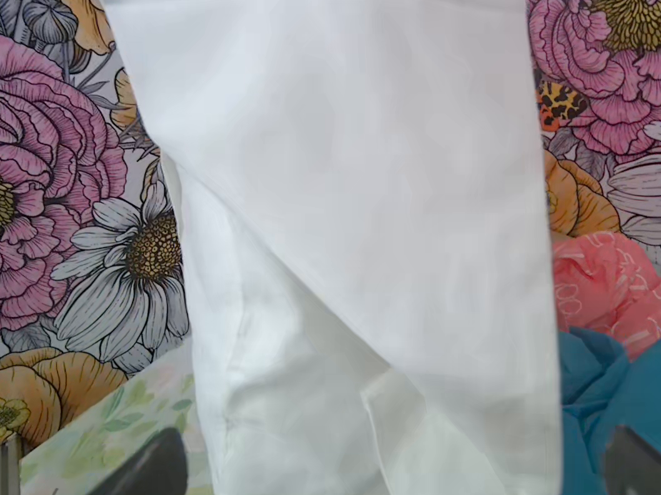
The blue cloth at (642, 386) lies roughly 339 millimeters from the fingertips.
